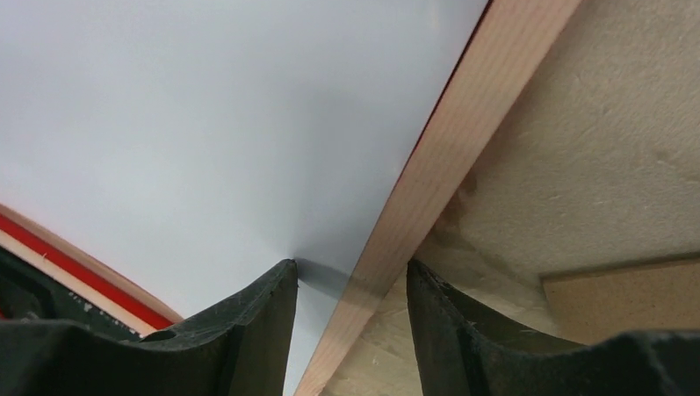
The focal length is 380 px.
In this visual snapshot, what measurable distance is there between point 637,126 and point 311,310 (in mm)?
143

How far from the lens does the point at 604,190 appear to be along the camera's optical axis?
0.110m

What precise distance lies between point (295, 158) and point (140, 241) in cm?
11.8

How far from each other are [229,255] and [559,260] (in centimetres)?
14.1

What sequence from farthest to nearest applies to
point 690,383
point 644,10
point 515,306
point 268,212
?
point 268,212 > point 515,306 > point 644,10 > point 690,383

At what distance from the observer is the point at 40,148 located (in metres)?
0.204

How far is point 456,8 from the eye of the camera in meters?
0.102

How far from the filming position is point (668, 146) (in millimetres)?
99

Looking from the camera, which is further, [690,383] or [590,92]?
[590,92]

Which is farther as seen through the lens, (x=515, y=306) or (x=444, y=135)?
(x=515, y=306)

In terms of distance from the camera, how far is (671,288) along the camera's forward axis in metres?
0.113

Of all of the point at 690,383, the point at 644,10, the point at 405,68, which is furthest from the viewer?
the point at 405,68

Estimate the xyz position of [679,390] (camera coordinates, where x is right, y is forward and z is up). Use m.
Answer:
(0.026, 0.029, -0.015)

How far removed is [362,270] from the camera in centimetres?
14.4

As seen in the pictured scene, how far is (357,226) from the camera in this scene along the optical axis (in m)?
0.148

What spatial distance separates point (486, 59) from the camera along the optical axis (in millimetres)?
96

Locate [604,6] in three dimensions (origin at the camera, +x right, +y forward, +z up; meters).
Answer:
(0.061, 0.091, 0.046)

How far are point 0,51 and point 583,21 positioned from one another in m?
0.240

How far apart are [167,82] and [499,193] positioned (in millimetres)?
132

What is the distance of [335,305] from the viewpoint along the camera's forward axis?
17.2 centimetres

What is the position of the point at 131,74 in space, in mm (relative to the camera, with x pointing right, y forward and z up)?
(-89, 157, 51)

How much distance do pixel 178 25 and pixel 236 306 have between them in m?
0.105

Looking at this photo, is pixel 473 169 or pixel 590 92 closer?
pixel 590 92
